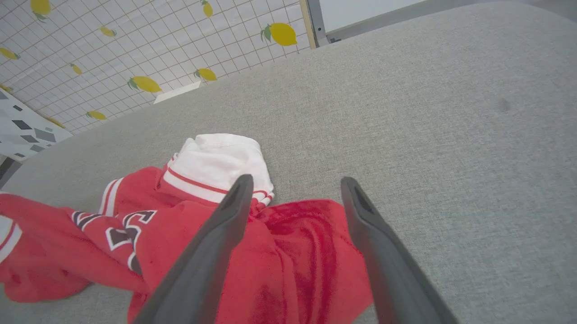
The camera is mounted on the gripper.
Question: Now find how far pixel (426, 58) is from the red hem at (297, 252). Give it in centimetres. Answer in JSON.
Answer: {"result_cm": 26.0}

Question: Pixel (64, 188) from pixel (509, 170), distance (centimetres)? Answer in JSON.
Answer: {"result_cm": 53.2}

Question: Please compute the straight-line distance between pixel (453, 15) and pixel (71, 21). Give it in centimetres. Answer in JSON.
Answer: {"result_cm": 105.8}

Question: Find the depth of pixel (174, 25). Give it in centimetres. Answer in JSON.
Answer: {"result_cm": 73.2}

